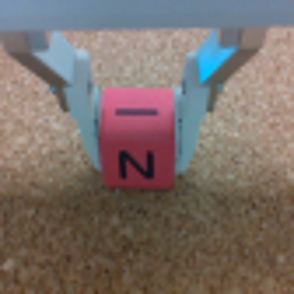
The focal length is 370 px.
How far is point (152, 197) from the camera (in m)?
0.180
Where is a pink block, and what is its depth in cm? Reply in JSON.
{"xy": [138, 141], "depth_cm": 16.4}
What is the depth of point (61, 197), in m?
0.179
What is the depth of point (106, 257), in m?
0.160
